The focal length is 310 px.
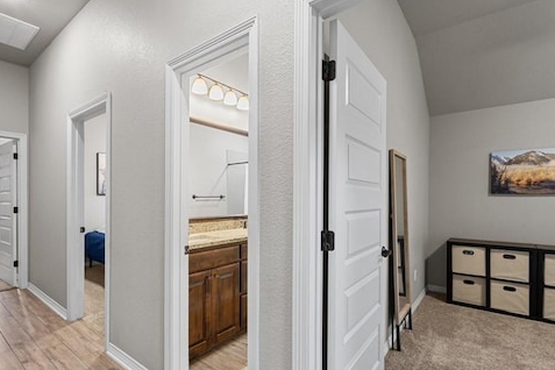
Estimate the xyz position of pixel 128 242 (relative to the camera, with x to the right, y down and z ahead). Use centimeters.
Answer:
(-109, 42, 219)

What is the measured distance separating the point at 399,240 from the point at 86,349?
112 inches

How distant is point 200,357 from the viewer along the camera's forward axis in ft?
7.55

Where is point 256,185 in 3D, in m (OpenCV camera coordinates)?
(-0.10, 0.01, 1.45)

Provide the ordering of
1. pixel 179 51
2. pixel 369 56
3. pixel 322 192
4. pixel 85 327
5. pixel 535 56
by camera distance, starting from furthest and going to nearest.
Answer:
pixel 535 56 > pixel 85 327 > pixel 369 56 > pixel 179 51 > pixel 322 192

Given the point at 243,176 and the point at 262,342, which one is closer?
the point at 262,342

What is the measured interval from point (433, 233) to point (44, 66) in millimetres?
5294

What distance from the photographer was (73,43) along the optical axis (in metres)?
2.97

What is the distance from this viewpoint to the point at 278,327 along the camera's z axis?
1.34 metres

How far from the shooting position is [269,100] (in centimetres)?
143

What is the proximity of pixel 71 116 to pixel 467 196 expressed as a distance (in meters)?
4.64

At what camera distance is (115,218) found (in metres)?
2.32

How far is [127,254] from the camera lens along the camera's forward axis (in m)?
2.19

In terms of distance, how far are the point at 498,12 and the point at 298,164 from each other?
124 inches

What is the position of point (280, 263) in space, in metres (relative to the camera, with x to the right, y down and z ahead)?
(0.01, 0.35, 1.35)

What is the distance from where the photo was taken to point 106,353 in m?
2.32

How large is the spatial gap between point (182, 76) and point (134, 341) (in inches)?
72.1

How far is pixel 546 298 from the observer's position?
319cm

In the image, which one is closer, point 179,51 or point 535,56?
point 179,51

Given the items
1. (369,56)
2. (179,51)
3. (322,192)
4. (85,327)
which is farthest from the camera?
(85,327)

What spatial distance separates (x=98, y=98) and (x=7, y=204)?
8.83 ft

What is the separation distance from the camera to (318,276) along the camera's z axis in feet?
4.24

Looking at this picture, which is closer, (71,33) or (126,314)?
(126,314)
